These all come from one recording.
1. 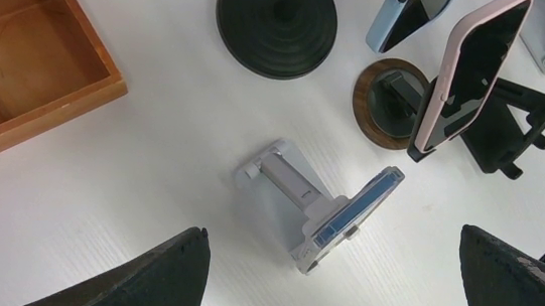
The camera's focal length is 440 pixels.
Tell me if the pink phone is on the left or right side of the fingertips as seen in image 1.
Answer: right
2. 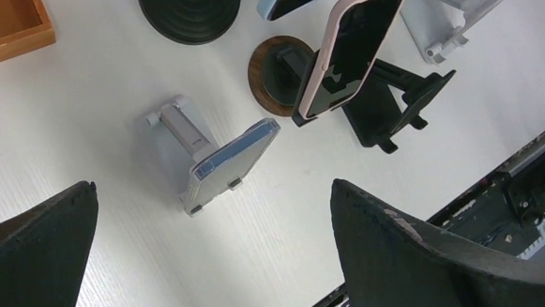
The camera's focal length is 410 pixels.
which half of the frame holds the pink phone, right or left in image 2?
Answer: right
